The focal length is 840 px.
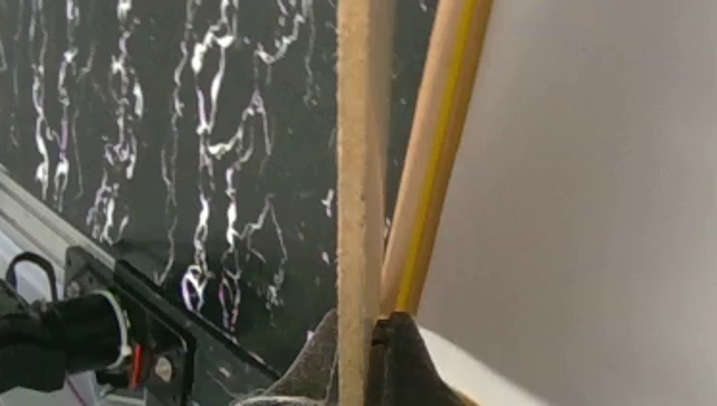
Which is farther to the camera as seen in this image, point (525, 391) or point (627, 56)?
point (525, 391)

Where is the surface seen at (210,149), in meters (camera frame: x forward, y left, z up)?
(0.593, 0.103, 0.037)

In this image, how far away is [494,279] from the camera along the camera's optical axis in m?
0.419

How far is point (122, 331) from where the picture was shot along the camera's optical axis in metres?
0.683

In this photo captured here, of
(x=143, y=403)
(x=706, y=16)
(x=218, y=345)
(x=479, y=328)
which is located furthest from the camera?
(x=143, y=403)

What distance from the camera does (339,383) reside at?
0.338 ft

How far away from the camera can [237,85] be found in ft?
1.838

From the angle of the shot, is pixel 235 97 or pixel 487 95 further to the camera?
pixel 235 97

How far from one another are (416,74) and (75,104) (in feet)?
1.294

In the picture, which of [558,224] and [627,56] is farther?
[558,224]

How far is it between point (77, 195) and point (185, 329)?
0.186 meters

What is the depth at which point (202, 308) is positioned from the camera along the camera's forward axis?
622mm

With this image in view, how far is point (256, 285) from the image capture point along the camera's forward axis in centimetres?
57.0

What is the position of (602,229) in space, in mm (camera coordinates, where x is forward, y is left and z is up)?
(372, -111, -12)

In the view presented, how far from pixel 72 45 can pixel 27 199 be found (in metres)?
0.182

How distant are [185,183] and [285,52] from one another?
15.0 centimetres

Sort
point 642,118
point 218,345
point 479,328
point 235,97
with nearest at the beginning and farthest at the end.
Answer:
1. point 642,118
2. point 479,328
3. point 235,97
4. point 218,345

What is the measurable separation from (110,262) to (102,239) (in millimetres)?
21

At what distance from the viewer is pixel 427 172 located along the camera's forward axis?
1.406ft

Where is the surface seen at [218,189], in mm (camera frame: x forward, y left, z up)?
(590, 97, 9)

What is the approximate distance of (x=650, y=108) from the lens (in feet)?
1.148

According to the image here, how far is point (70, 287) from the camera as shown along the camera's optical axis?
2.546 ft

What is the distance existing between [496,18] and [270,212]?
0.216 meters
